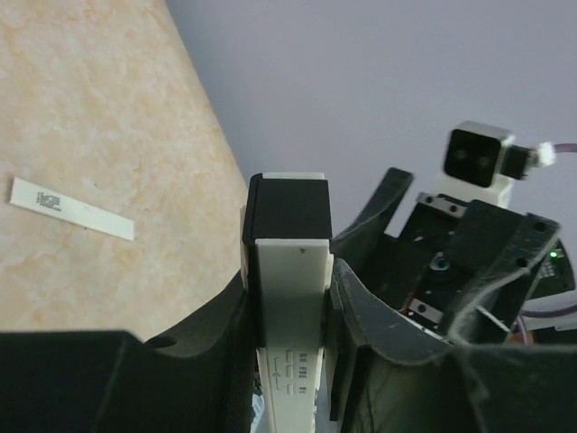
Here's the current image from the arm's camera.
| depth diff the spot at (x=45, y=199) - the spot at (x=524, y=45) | -26.1 centimetres |
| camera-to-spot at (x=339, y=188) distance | 85.5 centimetres |
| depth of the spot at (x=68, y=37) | 50.5 centimetres |
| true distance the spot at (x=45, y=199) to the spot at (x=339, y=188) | 57.9 centimetres |
